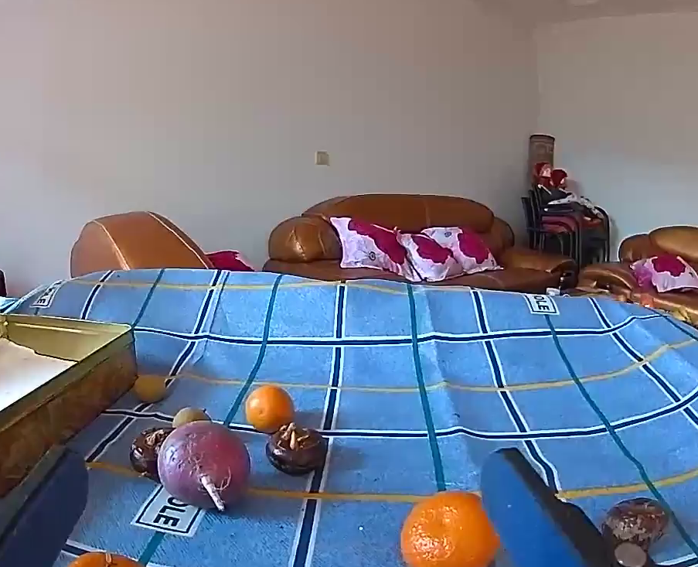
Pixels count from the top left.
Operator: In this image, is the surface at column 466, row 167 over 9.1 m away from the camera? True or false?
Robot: false
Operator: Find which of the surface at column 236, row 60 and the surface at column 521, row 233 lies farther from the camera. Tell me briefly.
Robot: Probably the surface at column 521, row 233.
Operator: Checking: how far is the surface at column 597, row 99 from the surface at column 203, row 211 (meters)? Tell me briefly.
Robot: They're about 3.64 m apart.
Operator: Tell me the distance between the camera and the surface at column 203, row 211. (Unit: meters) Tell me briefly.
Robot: 2.70 m.
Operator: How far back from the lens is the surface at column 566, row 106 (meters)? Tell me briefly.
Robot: Its depth is about 4.07 m.
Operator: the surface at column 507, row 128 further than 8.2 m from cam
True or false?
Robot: false
